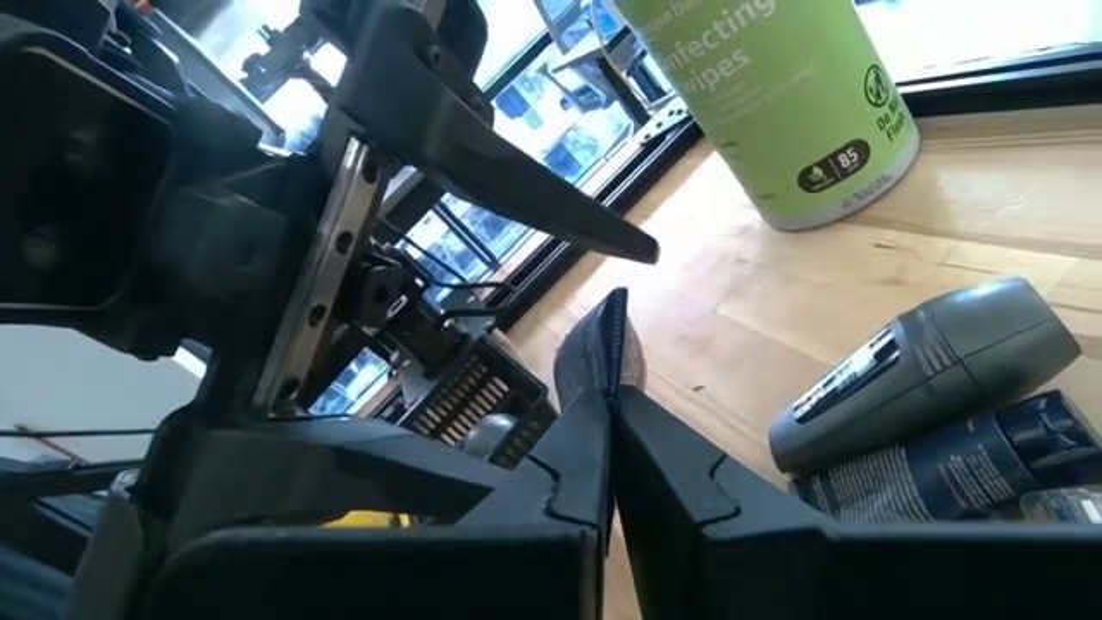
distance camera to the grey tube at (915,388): 0.192 m
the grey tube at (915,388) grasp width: 0.040 m
